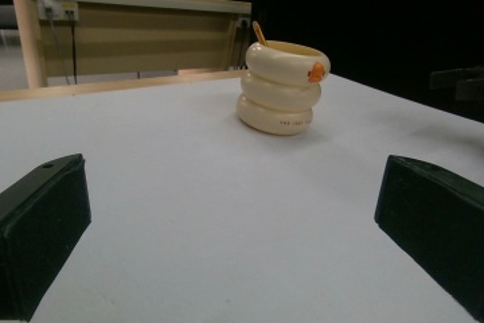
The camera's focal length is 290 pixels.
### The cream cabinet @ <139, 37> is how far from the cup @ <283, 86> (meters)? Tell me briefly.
Around 1.449 meters.

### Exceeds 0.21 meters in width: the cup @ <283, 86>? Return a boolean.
False

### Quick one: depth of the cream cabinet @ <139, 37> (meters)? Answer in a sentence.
That's 1.587 meters.

